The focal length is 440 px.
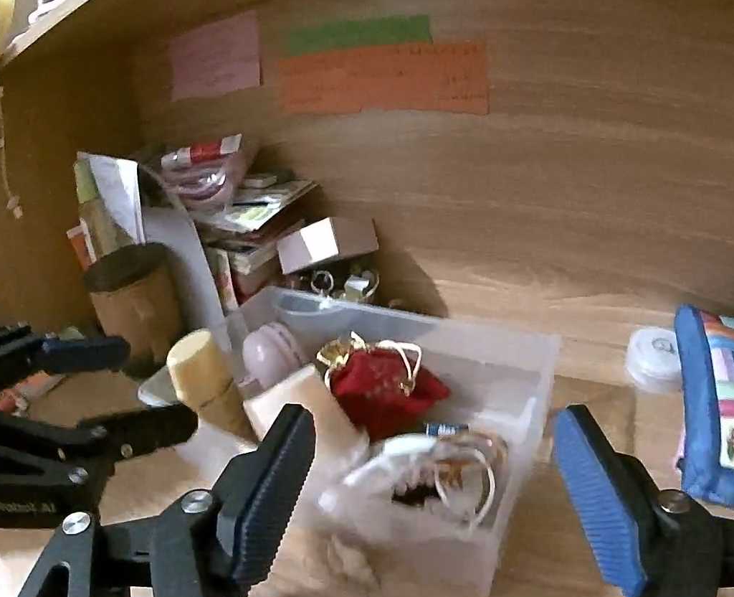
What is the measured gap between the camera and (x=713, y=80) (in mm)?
231

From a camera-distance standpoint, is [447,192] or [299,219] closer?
[447,192]

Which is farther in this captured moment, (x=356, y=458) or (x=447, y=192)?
(x=447, y=192)

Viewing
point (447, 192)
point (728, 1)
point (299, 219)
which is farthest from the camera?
point (299, 219)

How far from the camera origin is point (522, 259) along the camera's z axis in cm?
38.8

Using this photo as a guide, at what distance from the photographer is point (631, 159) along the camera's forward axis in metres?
0.298

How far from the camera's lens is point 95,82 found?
0.450 metres

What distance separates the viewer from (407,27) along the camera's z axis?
1.092ft

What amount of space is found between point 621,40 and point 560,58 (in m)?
0.053

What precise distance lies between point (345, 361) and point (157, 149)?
1.332 feet

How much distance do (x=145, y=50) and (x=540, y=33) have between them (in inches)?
19.52

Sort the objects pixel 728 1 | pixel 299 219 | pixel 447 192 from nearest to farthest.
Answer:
pixel 728 1 < pixel 447 192 < pixel 299 219

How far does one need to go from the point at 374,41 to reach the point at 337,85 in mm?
57

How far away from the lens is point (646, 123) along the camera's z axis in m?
0.278

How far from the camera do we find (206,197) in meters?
0.407

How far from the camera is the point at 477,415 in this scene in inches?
13.08

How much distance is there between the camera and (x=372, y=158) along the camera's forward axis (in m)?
0.413

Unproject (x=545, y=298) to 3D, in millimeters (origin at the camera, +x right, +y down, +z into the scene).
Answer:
(167, -1, 394)

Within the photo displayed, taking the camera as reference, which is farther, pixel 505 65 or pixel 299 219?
pixel 299 219

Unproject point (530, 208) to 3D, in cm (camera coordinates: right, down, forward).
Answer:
(14.1, -8.0, 36.2)

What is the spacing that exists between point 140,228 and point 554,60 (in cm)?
36.4

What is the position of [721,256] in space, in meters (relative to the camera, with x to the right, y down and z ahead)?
(0.300, -0.038, 0.288)
